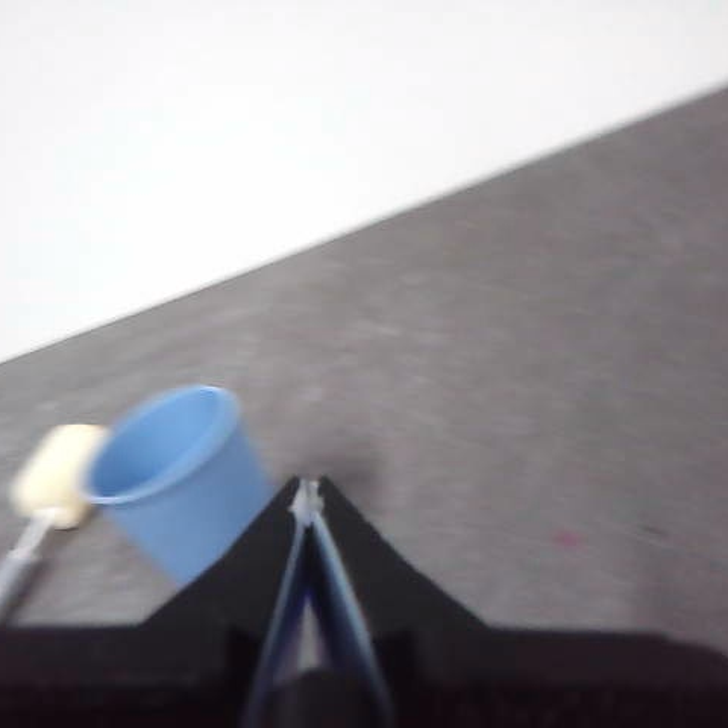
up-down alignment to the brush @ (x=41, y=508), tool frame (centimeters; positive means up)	-19.2
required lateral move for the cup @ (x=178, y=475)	left
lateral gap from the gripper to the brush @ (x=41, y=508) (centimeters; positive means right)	-18.3
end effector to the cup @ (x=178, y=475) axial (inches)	5.6
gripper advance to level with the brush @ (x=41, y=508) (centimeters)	28.7
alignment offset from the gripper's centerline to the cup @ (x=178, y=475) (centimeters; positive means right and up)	-5.6, -8.1
